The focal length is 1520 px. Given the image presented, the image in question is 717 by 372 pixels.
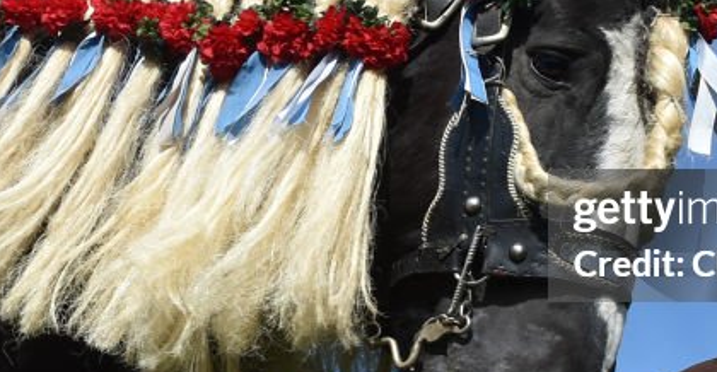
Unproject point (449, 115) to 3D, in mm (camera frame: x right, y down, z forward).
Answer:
(207, -160, 3444)

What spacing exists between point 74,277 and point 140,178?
0.28m

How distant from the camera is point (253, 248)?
3334 mm

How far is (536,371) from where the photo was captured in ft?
10.4

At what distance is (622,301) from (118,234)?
1120 mm

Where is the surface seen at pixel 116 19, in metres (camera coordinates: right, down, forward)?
(-0.59, -0.40, 3.70)

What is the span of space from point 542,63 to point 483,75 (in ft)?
0.44

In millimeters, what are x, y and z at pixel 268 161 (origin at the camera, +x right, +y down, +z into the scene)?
(-203, -56, 3458)

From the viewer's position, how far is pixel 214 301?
329cm

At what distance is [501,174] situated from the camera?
3317 millimetres

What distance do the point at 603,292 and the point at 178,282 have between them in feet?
2.97

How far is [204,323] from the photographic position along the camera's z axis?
3289 millimetres

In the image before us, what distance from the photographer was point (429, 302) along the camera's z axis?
3.40m

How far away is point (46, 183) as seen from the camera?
3518mm

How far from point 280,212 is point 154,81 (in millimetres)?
536

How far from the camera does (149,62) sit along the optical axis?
3.70 m

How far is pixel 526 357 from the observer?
3185mm

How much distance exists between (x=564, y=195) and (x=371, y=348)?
598 mm
